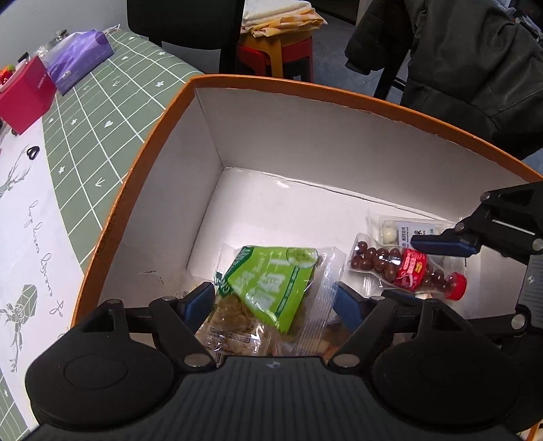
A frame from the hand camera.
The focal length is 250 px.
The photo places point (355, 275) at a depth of 20.2 centimetres.
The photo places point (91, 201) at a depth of 24.6 centimetres.
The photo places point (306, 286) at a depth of 12.7 centimetres.
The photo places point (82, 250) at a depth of 22.5 centimetres.
